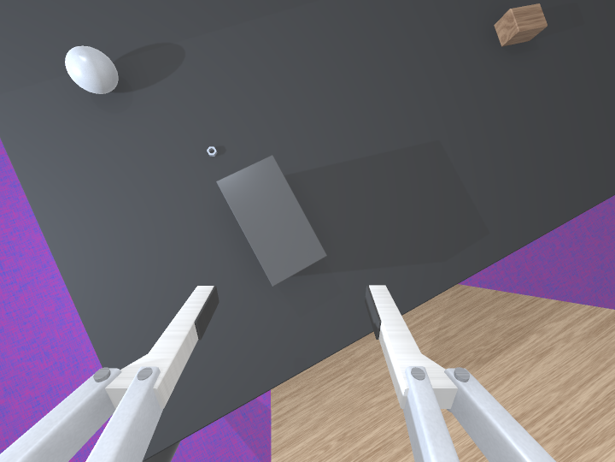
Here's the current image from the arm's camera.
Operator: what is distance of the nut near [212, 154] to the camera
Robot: 29.5 centimetres.
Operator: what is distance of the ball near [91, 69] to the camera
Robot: 25.3 centimetres.
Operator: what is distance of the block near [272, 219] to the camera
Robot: 23.0 centimetres.
